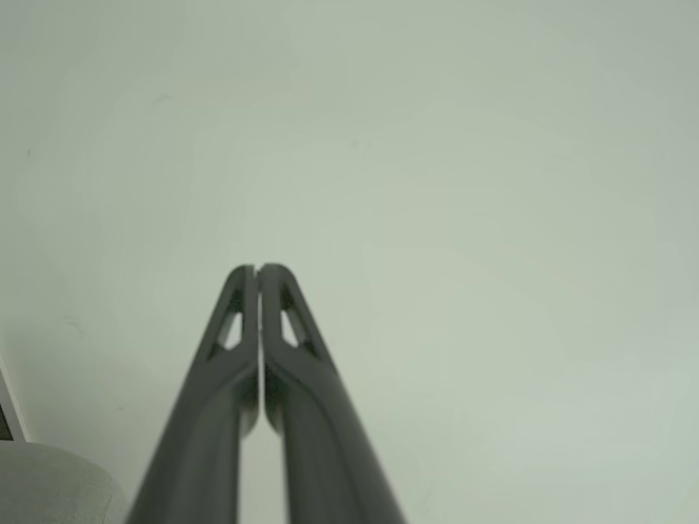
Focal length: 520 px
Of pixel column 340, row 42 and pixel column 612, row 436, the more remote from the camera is pixel column 612, row 436.
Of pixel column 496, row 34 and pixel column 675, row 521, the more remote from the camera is pixel column 675, row 521.
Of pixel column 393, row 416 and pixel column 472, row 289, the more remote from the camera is pixel column 393, row 416.
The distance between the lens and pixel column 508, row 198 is 72.8 cm.
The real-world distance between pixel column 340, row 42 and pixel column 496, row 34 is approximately 17.4 cm.
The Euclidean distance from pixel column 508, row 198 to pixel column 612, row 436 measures 55.8 cm.
